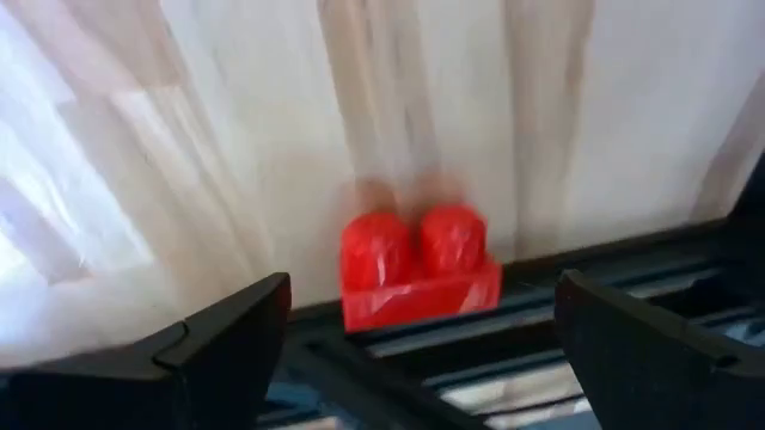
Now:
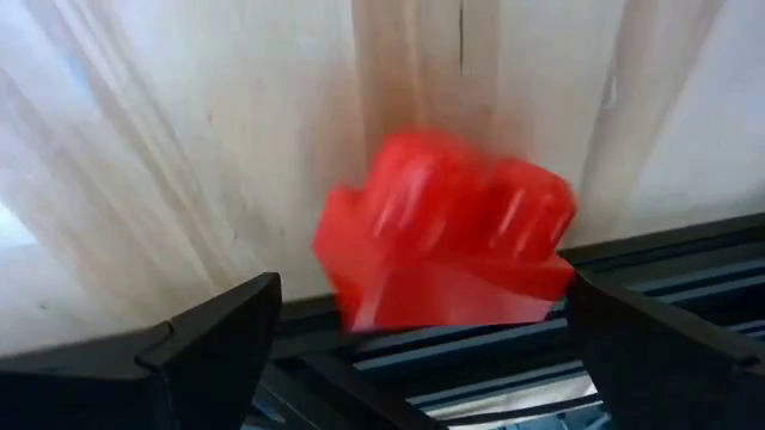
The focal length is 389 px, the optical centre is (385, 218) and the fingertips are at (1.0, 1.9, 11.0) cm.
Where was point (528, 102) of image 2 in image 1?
[463, 162]
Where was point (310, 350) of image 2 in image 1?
[330, 337]
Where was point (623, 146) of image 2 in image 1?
[542, 181]
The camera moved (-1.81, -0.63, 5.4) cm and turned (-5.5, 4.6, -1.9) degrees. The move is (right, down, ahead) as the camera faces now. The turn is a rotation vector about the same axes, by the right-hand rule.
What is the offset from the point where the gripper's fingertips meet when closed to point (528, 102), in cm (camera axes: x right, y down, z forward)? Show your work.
In image 1: (463, 162)
Lens distortion: small
Without the rotation = (463, 162) rotated by (5.5, -4.6, 1.9) degrees = (434, 126)
Shift in x = 434 - 528 = -94 px
Pixels from centre = 434 - 385 = 49 px
Depth = (focal length × move right - pixels from centre × move ahead) / shift = (389 × (-1.81) - 49 × 5.4) / (-94) = (-704.09 - 264.6) / (-94) = -968.69 / (-94) = 10.3 cm
Right of the camera = (x - centre x) × depth / focal length = (528 - 385) × 10.3 / 389 = 3.8 cm
Down from the camera = (y - centre y) × depth / focal length = (102 - 218) × 10.3 / 389 = -3.1 cm
Offset = (right, down, depth) - fingertips = (3.8, -3.1, 10.3) - (1.0, 1.9, 11.0) = (2.8, -5.0, -0.7) cm
Would the fingertips close on that exact spot? no
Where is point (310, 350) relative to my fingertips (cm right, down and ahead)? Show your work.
In image 1: (330, 337)
Lens distortion: small
Without the rotation = (330, 337) rotated by (5.5, -4.6, 1.9) degrees = (296, 296)
Shift in y = 296 - 350 = -54 px
Pixels from centre = 296 - 218 = 78 px
Depth = (focal length × move down - pixels from centre × move ahead) / shift = (389 × (-0.63) - 78 × 5.4) / (-54) = (-245.07 - 421.2) / (-54) = -666.27 / (-54) = 12.3 cm
Right of the camera = (x - centre x) × depth / focal length = (310 - 385) × 12.3 / 389 = -2.4 cm
Down from the camera = (y - centre y) × depth / focal length = (350 - 218) × 12.3 / 389 = 4.2 cm
Offset = (right, down, depth) - fingertips = (-2.4, 4.2, 12.3) - (1.0, 1.9, 11.0) = (-3.4, 2.3, 1.3) cm
Would the fingertips close on that exact spot? no
